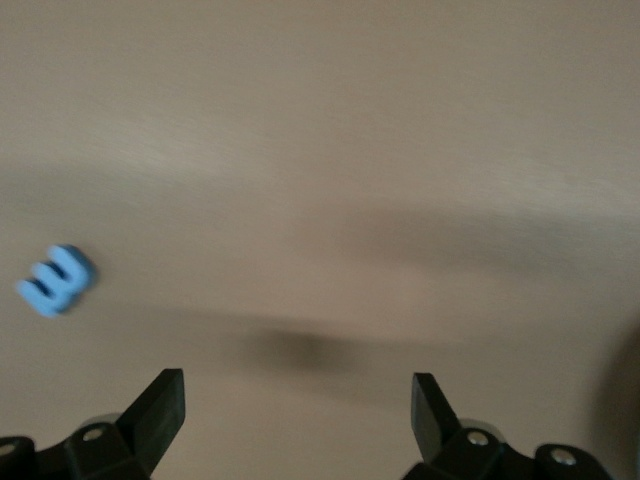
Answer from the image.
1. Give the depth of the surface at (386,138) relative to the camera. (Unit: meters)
0.197 m
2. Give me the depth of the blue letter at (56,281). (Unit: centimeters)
20.6 cm
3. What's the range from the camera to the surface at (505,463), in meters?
0.100 m
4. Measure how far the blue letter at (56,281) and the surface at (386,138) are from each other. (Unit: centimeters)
19.1 cm
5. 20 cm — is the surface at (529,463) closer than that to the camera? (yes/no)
yes
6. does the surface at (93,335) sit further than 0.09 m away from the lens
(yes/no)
yes
